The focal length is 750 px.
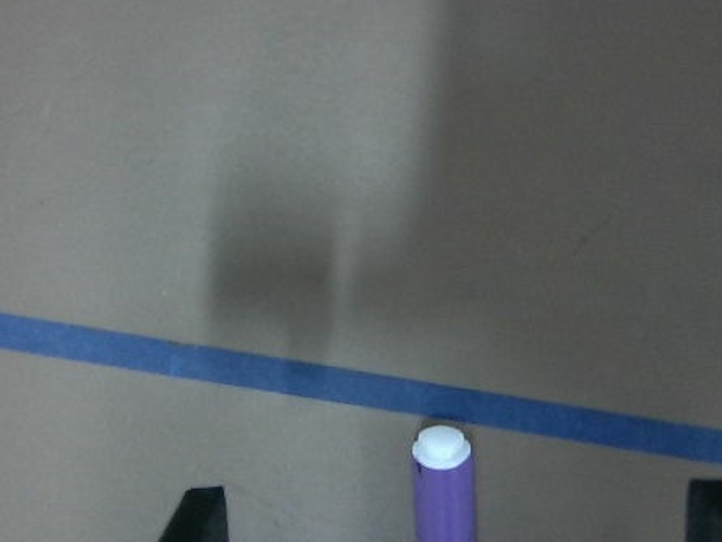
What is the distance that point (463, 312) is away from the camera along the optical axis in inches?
7.74

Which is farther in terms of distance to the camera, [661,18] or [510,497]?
[510,497]

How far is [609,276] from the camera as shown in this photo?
19.1cm

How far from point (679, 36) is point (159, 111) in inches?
5.06

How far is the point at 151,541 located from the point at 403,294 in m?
0.10

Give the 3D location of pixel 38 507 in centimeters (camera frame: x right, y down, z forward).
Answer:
(-9.1, 6.6, 21.9)

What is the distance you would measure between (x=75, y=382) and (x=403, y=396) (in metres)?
0.09

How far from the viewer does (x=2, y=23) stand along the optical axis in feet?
0.61

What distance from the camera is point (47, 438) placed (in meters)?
0.21

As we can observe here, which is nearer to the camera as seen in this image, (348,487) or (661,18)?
(661,18)

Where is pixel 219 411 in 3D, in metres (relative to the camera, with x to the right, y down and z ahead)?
(-0.038, 0.038, 0.208)

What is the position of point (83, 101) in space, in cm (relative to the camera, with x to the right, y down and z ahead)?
(-6.9, -4.2, 18.9)

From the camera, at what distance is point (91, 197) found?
0.641 ft

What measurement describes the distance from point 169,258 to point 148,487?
6.6 centimetres

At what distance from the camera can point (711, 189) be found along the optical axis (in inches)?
7.25

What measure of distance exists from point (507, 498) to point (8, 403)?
13.9 cm

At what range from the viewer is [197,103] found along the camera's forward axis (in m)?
0.19

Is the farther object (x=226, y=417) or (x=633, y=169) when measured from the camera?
(x=226, y=417)

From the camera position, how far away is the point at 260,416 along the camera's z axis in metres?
0.21

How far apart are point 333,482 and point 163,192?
0.09 m

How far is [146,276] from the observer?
20.0 centimetres
